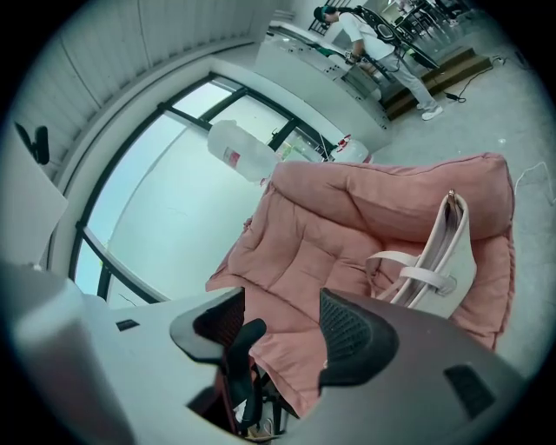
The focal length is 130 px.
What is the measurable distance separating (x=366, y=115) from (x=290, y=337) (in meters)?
1.948

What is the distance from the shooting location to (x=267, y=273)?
0.466 m

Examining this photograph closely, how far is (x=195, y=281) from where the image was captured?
105.9cm

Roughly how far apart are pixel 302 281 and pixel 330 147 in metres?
1.927

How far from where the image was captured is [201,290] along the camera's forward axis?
106.5cm

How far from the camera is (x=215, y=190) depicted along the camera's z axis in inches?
46.95

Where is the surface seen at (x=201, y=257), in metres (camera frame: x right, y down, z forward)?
(-0.746, 0.301, 1.103)

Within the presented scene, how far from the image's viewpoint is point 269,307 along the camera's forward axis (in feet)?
1.300

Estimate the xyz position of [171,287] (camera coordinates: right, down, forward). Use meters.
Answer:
(-1.049, 0.587, 0.968)

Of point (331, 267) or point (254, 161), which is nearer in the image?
point (331, 267)

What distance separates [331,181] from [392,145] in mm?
1542

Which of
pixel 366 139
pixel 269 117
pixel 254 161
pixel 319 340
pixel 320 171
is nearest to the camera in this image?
pixel 319 340

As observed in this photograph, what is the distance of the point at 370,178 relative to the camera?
0.321 meters

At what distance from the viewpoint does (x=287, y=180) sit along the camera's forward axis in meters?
0.502

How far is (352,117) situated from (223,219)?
1.824 meters

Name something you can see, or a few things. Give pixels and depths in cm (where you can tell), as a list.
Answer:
- armchair [339,227]: 45.3 cm
- backpack [447,262]

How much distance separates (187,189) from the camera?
1.095 metres

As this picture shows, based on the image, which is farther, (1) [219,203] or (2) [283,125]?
(2) [283,125]
